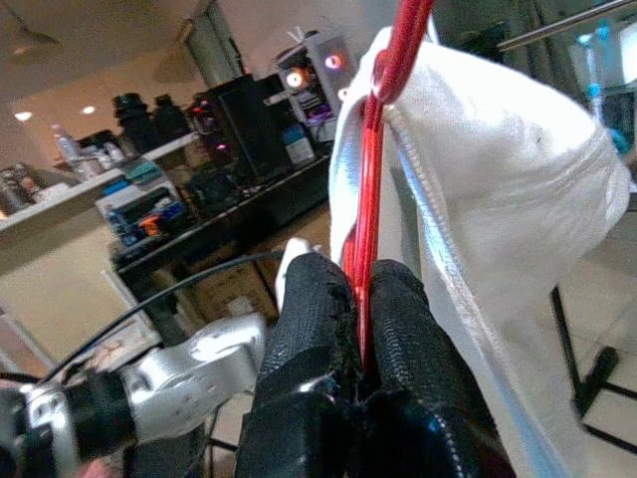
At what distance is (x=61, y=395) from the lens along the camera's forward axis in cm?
27.4

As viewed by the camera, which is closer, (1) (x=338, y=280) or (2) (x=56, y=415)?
(1) (x=338, y=280)

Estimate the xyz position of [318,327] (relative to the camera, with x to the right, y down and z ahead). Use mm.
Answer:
(0, 15, 66)

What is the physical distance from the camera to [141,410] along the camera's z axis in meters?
0.29

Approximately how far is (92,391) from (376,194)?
0.28 m

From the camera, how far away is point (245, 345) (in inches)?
12.94

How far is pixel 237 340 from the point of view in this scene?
0.33m

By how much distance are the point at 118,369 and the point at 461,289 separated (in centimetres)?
28.7

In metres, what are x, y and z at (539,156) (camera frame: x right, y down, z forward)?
(0.087, -0.030, 0.157)

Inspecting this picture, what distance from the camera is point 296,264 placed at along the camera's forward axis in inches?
3.66

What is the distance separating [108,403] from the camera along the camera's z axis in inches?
11.02

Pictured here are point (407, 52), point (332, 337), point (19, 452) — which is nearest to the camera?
point (332, 337)

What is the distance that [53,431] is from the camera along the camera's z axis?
10.14 inches

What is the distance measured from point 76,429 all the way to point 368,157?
0.28m

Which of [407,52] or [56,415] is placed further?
[56,415]

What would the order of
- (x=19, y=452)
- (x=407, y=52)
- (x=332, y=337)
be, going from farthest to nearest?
(x=19, y=452)
(x=407, y=52)
(x=332, y=337)

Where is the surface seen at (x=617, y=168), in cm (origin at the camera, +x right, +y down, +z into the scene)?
(13.1, -2.9, 17.5)

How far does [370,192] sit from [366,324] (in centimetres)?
3.7

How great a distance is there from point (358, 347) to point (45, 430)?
286 mm

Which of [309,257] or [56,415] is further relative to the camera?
[56,415]

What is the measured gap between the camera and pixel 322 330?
0.214 feet

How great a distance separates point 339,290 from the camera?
75 millimetres
